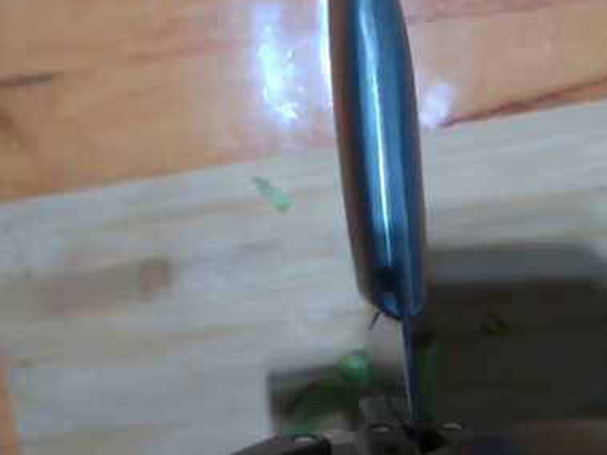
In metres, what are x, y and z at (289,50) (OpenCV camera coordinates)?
(-0.007, -0.080, 0.331)

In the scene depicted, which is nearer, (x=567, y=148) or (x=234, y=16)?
(x=567, y=148)

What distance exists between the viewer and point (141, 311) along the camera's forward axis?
330 millimetres

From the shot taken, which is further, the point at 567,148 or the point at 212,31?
the point at 212,31

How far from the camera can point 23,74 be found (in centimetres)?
34.0

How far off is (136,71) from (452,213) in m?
0.158

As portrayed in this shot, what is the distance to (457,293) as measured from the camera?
12.58 inches

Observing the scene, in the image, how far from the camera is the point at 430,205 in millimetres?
317

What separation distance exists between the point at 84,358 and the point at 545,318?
209 mm

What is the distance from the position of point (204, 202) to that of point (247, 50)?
0.238 feet

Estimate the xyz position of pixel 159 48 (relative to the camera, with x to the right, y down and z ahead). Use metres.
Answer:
(-0.067, -0.082, 0.335)

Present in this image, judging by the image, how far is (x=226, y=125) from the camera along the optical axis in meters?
0.336

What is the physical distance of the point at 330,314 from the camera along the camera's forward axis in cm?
32.5

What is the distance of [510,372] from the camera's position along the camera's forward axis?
0.321 m

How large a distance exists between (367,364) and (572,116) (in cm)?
13.7

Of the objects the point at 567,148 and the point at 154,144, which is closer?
the point at 567,148

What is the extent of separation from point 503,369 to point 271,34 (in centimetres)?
18.1

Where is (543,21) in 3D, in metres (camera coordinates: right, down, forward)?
(0.104, -0.089, 0.323)

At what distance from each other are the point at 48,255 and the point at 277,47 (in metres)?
0.142

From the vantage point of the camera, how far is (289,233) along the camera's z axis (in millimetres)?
322

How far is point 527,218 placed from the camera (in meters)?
0.314
